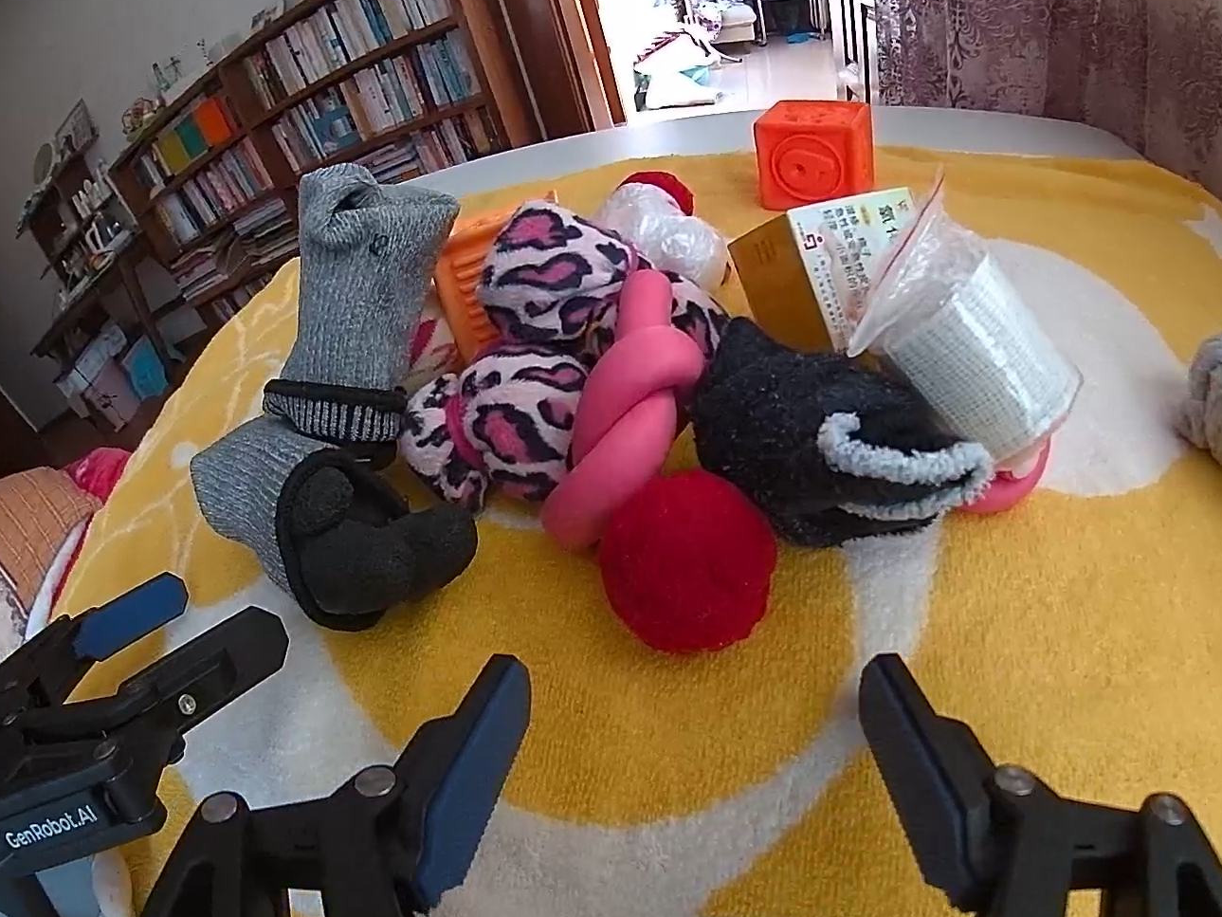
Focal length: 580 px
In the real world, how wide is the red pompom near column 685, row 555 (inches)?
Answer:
1.6 inches.
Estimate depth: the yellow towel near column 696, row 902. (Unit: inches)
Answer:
4.1 inches.
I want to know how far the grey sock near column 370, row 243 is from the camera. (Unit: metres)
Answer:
0.136 metres.
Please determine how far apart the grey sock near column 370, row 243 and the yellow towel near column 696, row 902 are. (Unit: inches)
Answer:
7.4 inches.
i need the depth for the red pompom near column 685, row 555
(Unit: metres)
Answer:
0.122 metres.
